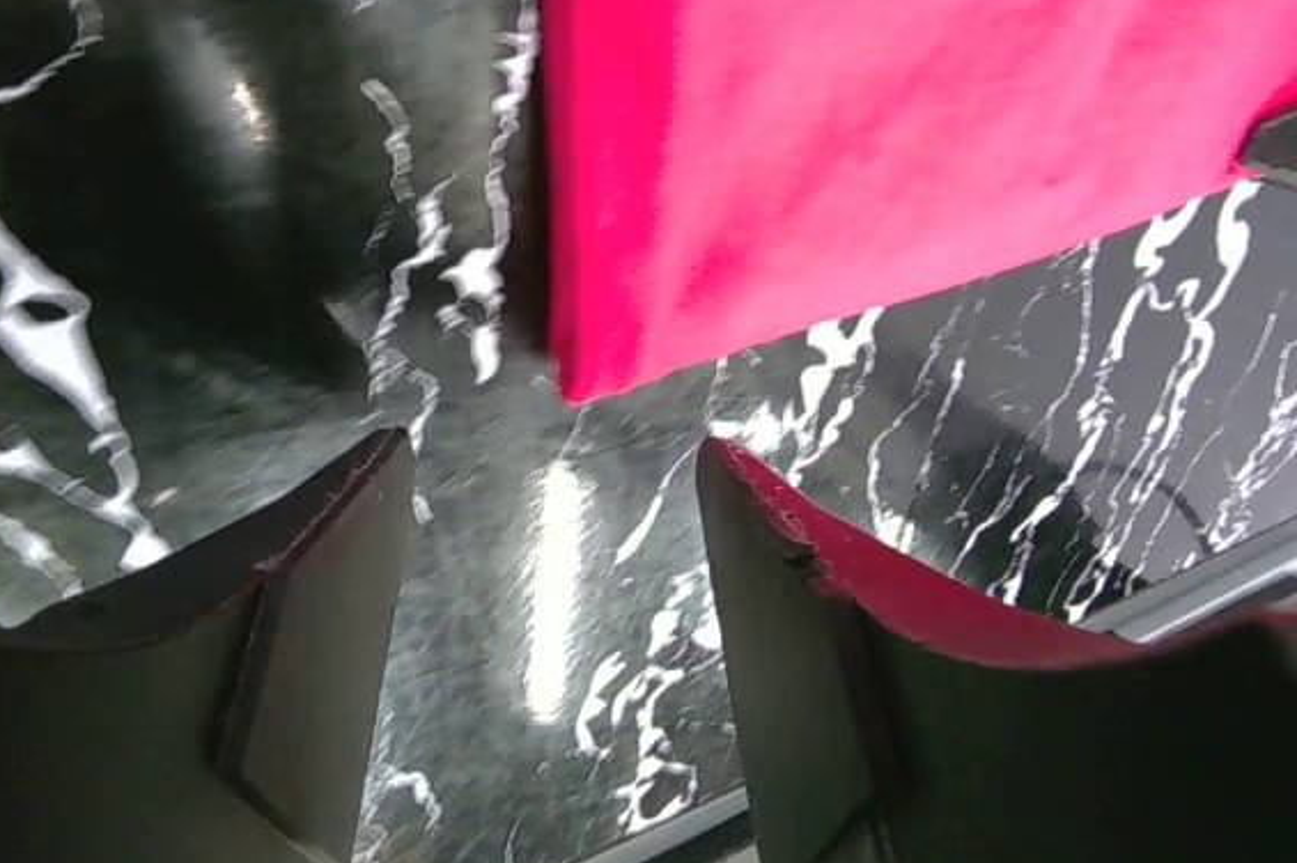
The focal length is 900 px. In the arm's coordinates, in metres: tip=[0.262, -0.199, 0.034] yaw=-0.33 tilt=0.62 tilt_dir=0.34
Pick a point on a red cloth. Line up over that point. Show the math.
Red cloth: pixel (891, 47)
Where the gripper would land: (489, 393)
Gap right in the image ≈ 0.074 m
Gap up in the image ≈ 0.060 m
Image right, in the arm's axes = (cos(yaw), sin(yaw)) = (cos(-0.33), sin(-0.33)) = (0.946, -0.324)
Image up, in the arm's axes = (-sin(yaw), cos(yaw)) = (0.324, 0.946)
Move = gap right * image right + gap up * image up = 0.074 * (0.946, -0.324) + 0.060 * (0.324, 0.946) = (0.089, 0.033) m
New position = tip + move = (0.262, -0.199) + (0.089, 0.033) = (0.351, -0.166) m
Distance to move = sqrt(0.089^2 + 0.033^2) = 0.095 m
Lined up already (within 0.02 m)? 0.095 >= 0.02, so no
